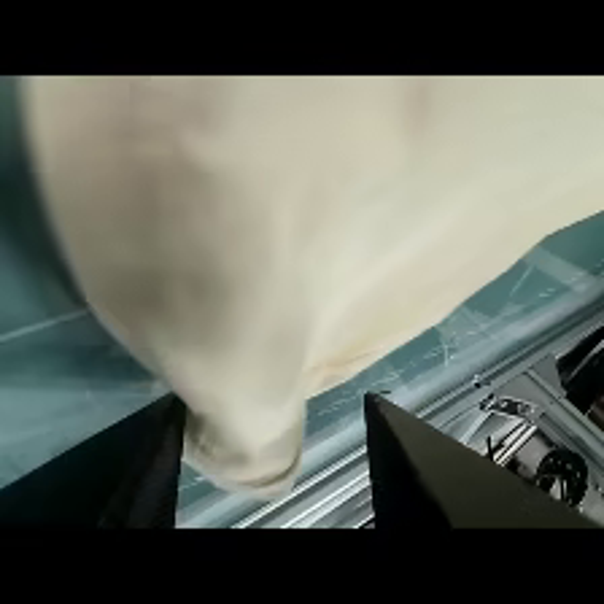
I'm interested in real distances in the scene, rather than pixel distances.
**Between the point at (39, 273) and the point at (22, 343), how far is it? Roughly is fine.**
2 cm

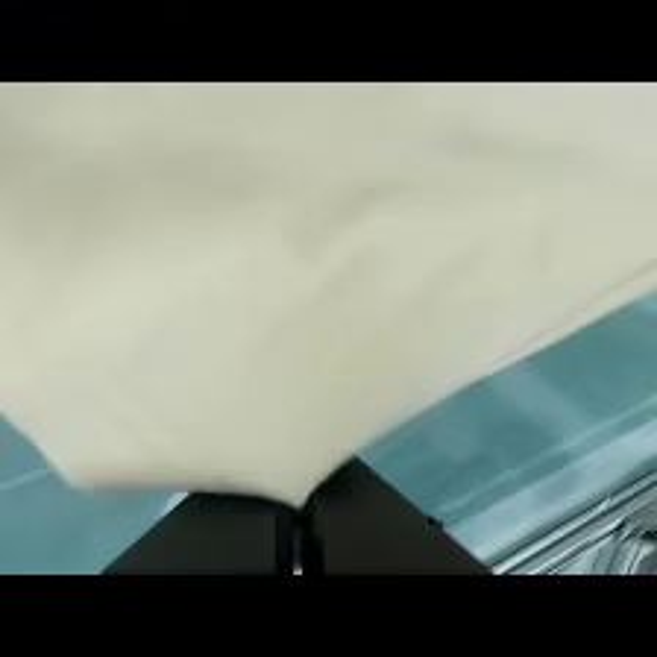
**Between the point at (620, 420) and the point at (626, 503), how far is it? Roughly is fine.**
10 cm

